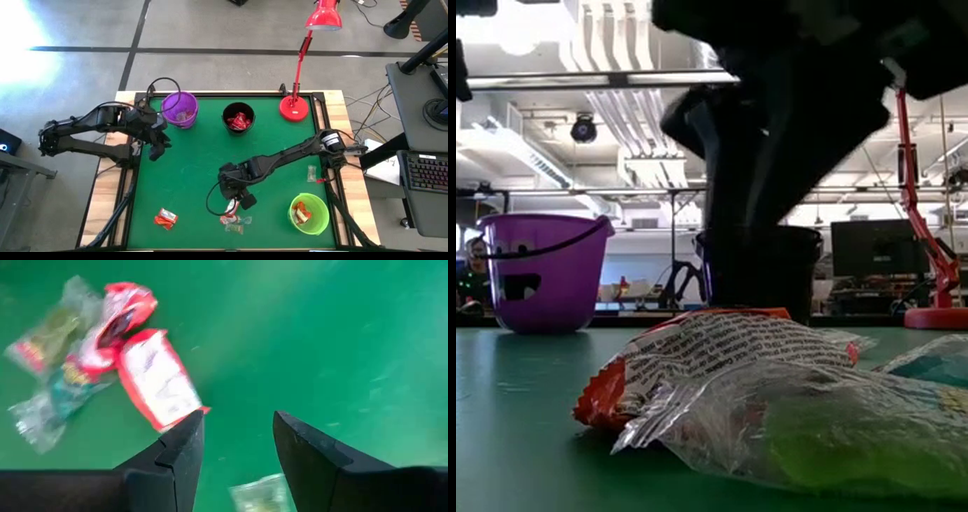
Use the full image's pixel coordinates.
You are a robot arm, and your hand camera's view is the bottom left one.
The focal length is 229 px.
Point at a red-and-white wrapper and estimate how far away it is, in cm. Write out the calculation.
Position in the image: (157, 382)
Endpoints: (129, 395), (183, 366)
Apparent size = sqrt((183 - 129)^2 + (395 - 366)^2) = 61 px
Actual size ≈ 4.2 cm
Distance = focal length * actual size / apparent size = 229 * 4.2 / 61 = 15.8 cm
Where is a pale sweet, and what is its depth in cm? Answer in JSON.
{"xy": [263, 494], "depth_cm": 16.9}
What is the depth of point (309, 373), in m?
0.178
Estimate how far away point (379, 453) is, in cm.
17.9
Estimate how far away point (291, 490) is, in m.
0.087
